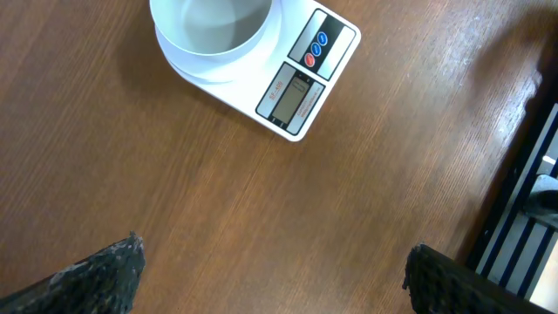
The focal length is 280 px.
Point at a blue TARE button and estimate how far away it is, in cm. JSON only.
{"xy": [323, 37], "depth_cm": 32.5}
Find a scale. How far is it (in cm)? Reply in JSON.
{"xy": [274, 84], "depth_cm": 32.1}
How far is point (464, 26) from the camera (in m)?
0.34
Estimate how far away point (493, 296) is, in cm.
6.3
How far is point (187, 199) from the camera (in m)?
0.34
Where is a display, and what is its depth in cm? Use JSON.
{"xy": [297, 88], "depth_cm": 32.3}
